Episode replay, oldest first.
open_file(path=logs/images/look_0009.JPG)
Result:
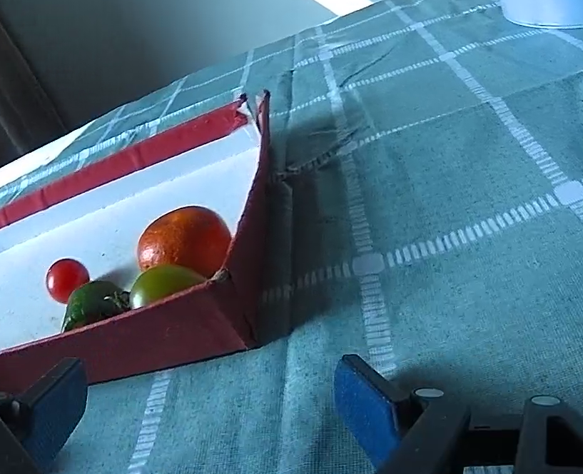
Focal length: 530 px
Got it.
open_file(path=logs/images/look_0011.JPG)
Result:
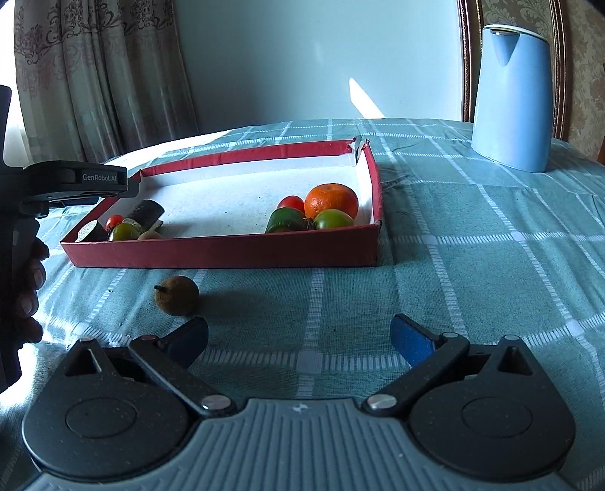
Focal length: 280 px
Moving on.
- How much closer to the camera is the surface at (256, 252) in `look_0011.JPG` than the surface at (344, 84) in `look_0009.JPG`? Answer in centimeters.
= 20.1
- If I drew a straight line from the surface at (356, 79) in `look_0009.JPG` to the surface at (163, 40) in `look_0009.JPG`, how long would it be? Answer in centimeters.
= 89.8
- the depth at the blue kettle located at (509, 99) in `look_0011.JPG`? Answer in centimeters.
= 27.7
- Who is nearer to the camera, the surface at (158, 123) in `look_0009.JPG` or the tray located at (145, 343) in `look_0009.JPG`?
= tray located at (145, 343) in `look_0009.JPG`
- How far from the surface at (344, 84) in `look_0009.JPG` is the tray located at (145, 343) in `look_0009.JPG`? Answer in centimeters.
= 26.9
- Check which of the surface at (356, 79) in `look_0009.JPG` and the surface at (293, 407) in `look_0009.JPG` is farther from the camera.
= surface at (356, 79) in `look_0009.JPG`
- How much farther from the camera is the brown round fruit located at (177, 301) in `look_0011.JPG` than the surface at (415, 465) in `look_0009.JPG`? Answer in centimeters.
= 9.3
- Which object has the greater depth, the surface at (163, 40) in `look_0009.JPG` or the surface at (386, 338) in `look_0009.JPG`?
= surface at (163, 40) in `look_0009.JPG`
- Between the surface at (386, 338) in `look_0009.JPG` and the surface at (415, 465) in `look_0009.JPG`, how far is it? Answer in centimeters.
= 10.5
